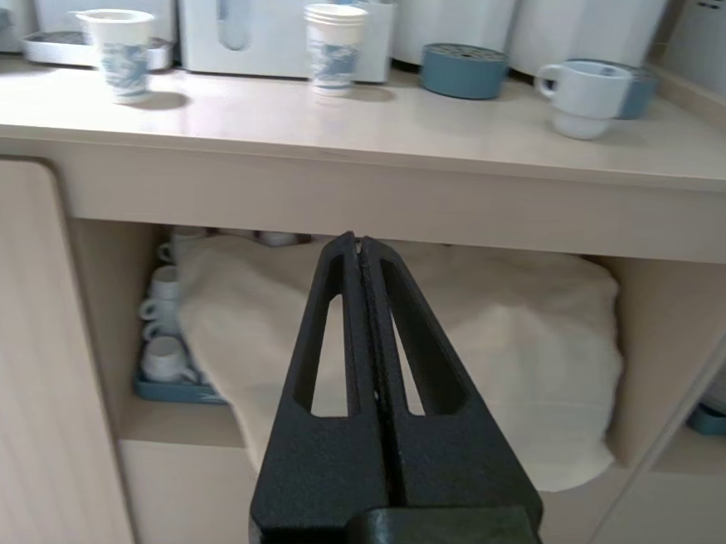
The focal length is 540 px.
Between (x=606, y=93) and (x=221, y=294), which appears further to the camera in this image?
(x=221, y=294)

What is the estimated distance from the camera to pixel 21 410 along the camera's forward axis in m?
0.719

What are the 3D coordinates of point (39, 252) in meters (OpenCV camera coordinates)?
(-0.367, -0.023, 0.580)

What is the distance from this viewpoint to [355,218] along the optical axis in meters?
0.598

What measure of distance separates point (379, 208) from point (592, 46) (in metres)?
0.453

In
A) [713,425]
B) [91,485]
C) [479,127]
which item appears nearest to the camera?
[479,127]

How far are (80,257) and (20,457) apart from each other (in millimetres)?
395

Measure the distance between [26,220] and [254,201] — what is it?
0.823 ft

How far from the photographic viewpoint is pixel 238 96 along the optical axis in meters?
0.659

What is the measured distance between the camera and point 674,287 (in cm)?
81.2

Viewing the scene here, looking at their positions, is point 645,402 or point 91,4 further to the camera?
point 645,402

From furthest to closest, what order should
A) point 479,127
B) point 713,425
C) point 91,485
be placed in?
point 713,425, point 91,485, point 479,127

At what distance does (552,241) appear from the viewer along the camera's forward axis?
0.634 metres

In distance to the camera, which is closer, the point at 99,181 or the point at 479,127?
the point at 99,181

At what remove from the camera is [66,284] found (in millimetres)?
608

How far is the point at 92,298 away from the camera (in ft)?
2.136

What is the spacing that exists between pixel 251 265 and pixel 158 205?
289mm

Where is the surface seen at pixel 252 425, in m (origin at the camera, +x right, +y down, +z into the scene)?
(-0.167, 0.230, 0.802)

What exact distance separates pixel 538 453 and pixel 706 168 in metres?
0.474

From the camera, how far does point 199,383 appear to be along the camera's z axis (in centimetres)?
85.8

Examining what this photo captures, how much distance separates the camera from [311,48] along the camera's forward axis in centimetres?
67.5

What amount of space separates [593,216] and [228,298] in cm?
51.4

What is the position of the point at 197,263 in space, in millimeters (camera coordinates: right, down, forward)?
(-268, -15, 851)
